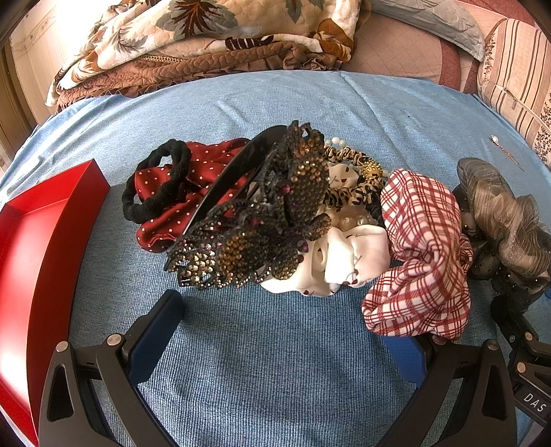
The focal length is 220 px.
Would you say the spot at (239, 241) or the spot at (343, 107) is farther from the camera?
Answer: The spot at (343, 107)
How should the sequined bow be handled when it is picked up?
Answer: Gently, to avoid dislodging its sequins.
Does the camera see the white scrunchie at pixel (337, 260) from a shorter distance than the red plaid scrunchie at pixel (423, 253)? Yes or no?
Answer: No
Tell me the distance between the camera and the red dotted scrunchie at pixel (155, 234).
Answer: 11.0 cm
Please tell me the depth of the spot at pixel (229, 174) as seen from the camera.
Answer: 9.3 cm
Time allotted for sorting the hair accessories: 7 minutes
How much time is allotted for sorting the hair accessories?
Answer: The time allotted for sorting the hair accessories is 7 minutes.
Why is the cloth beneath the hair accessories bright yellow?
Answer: It is blue, not yellow.
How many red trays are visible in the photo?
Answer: There is one red tray visible.
